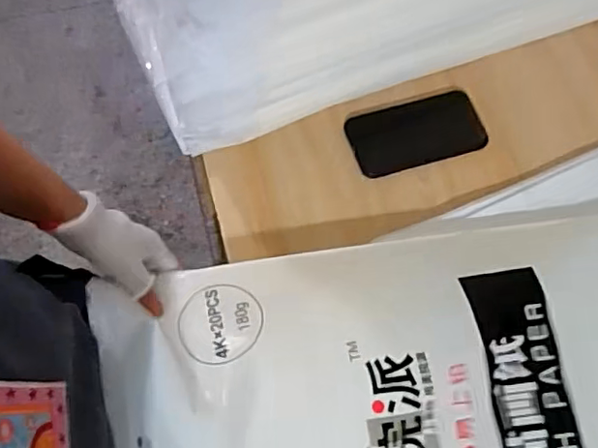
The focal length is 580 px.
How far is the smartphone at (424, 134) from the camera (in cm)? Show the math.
Edge pixels: (351, 150), (478, 115)
Actual size parallel to the image plane: about 15.0 cm
Size in the image = sqrt((478 - 351)^2 + (150 - 115)^2) = 132 px
Depth = focal length * actual size / size in the image = 580 * 15.0 / 132 = 65.9 cm
